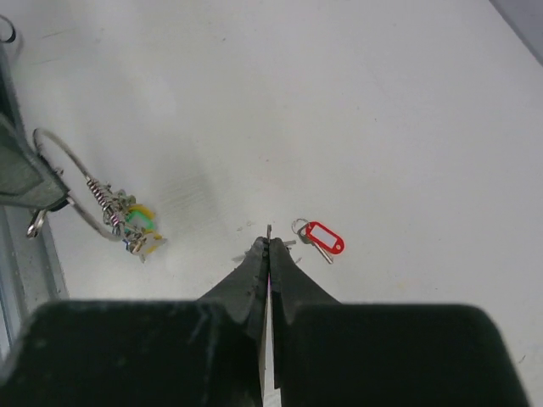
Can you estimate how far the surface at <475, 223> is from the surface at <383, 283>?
14.4 cm
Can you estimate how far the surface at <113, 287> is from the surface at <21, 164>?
20.9 cm
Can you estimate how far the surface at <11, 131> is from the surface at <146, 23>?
36.6 cm
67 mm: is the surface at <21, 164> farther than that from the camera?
Yes
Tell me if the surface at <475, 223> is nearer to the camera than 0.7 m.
Yes
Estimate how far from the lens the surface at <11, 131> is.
16.5 cm
